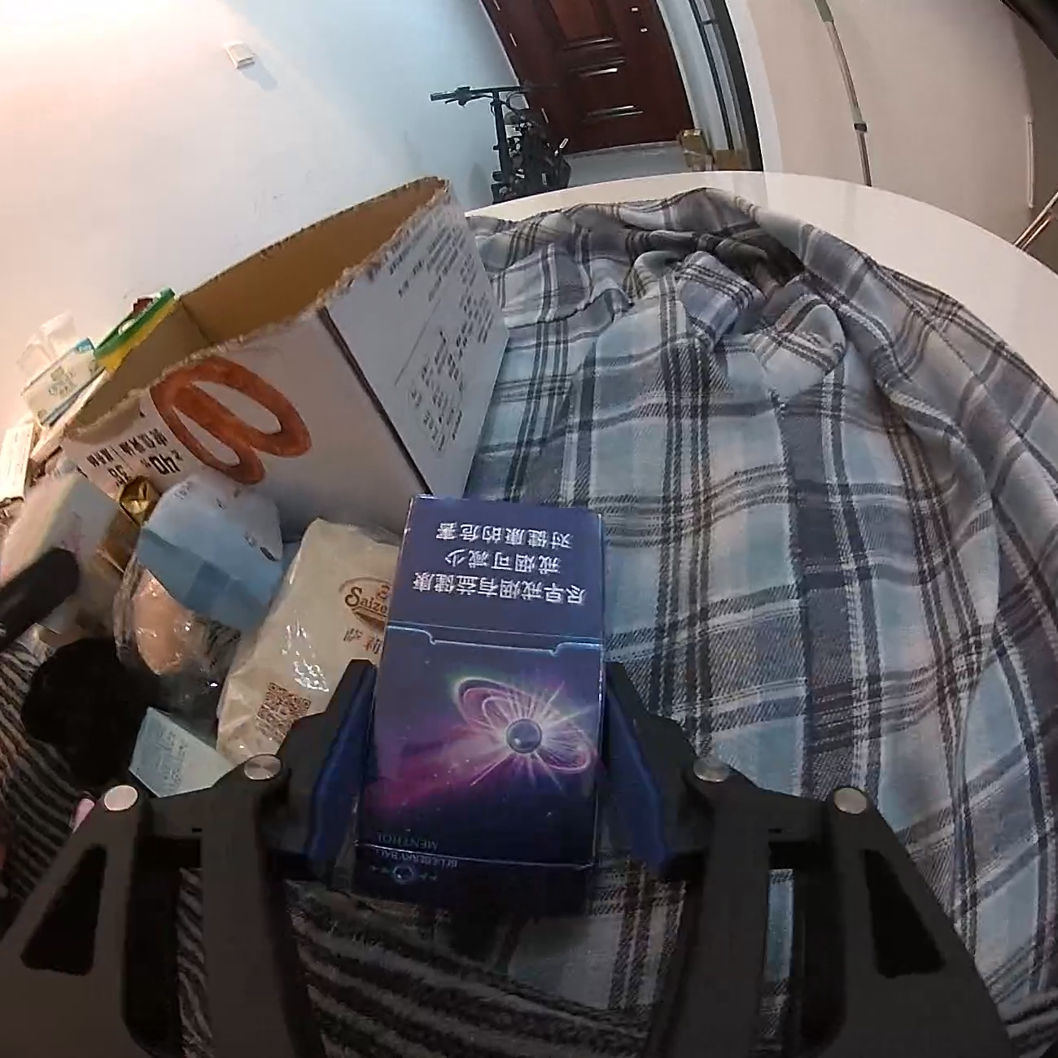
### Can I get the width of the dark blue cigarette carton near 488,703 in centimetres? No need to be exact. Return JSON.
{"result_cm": 5}

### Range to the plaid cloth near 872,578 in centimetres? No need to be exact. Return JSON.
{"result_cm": 11}

